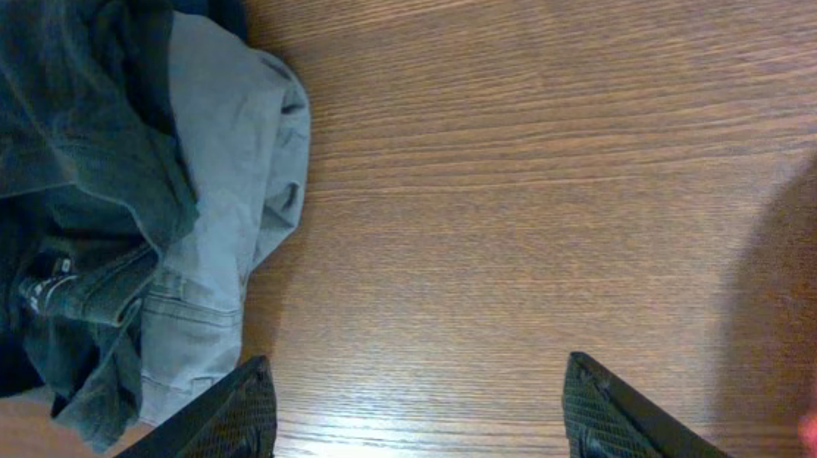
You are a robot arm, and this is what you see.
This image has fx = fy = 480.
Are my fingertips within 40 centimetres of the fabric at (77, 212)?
yes
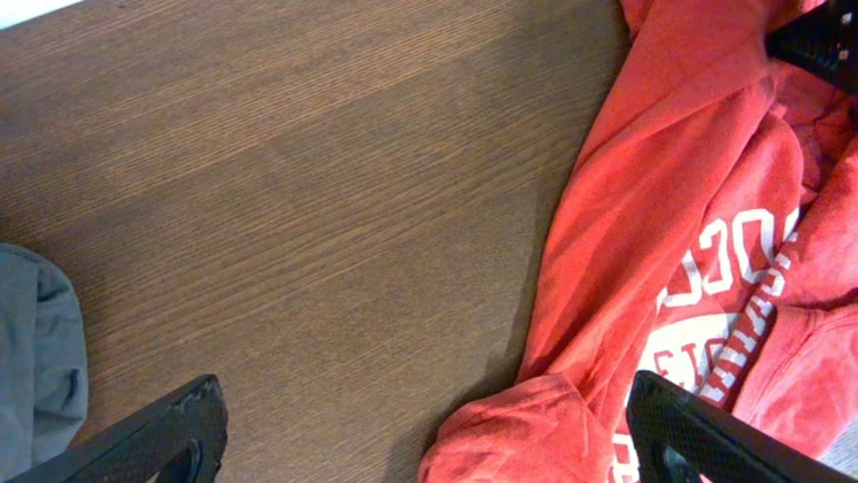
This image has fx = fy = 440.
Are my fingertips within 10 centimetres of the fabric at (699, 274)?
no
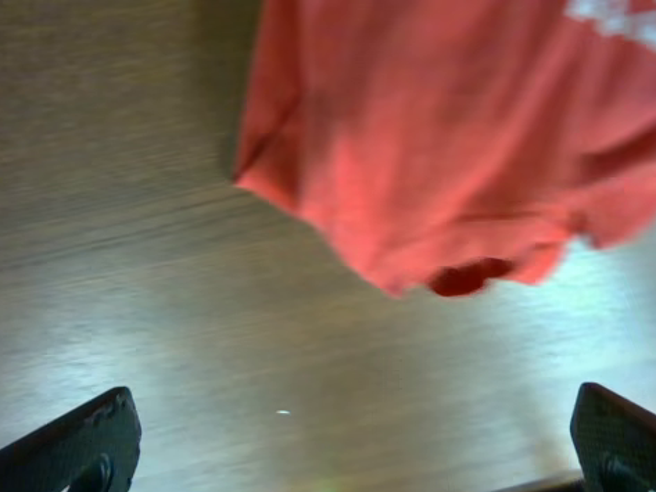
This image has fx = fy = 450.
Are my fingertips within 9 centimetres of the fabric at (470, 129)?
no
